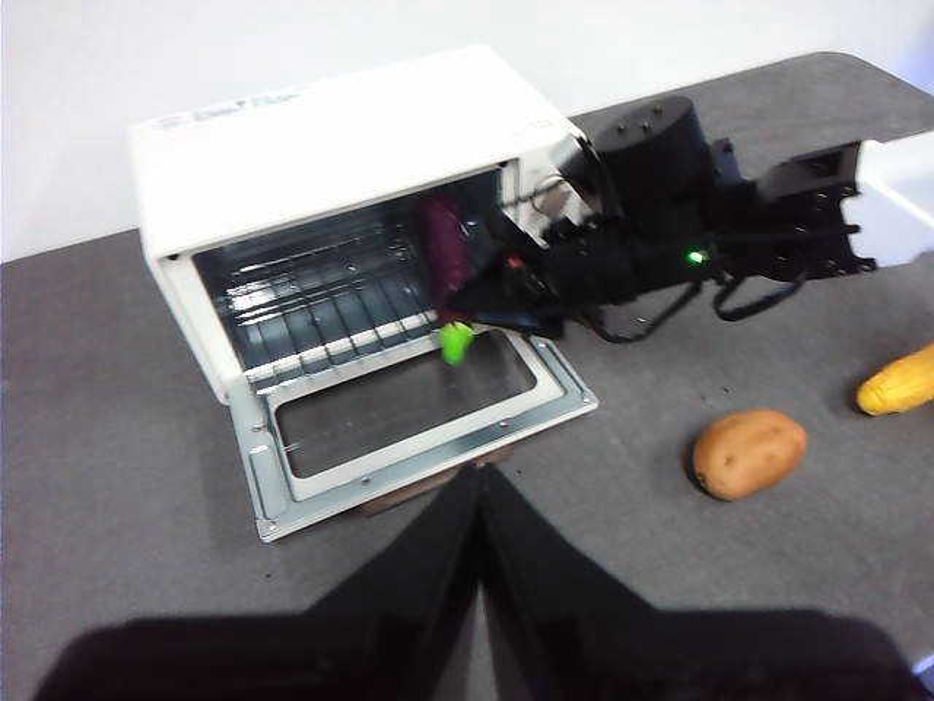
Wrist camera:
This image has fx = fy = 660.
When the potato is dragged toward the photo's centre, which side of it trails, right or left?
Right.
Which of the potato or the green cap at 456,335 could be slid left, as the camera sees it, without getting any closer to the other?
The green cap.
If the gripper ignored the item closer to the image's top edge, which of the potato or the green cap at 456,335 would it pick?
The potato.
